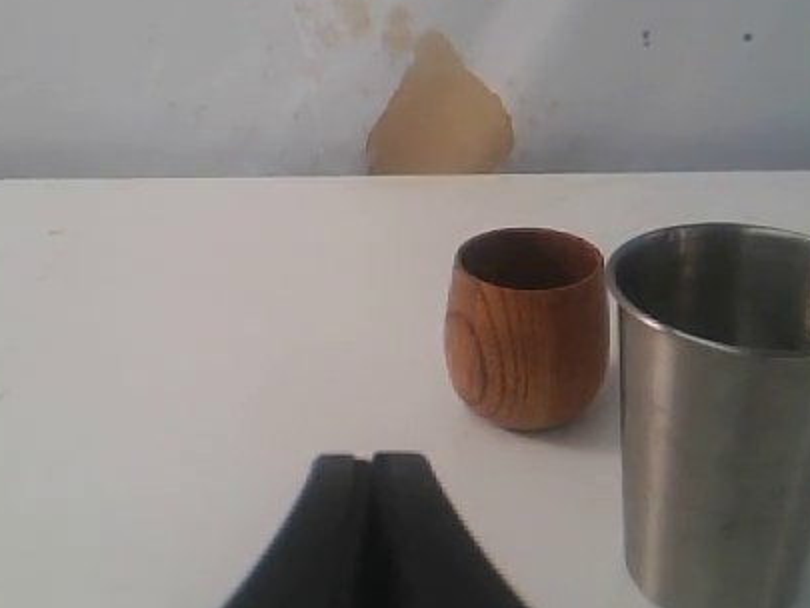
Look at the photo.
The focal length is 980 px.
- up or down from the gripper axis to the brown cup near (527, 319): down
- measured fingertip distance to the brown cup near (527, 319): 29.3cm
